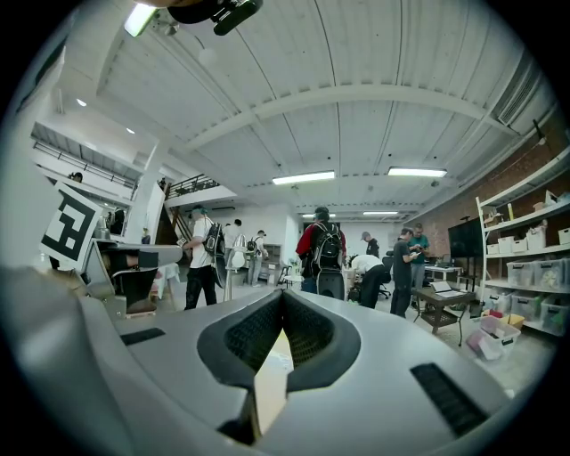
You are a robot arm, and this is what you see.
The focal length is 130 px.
Input: how far away is the spot at pixel (404, 198) from the camera in this shot
Output: around 3.39 m
Input: Which sits further from the lens, the spot at pixel (250, 205) or the spot at pixel (253, 181)?
Output: the spot at pixel (250, 205)
Input: Which of these two is further from the camera: the spot at pixel (214, 173), the spot at pixel (255, 287)?
Output: the spot at pixel (255, 287)
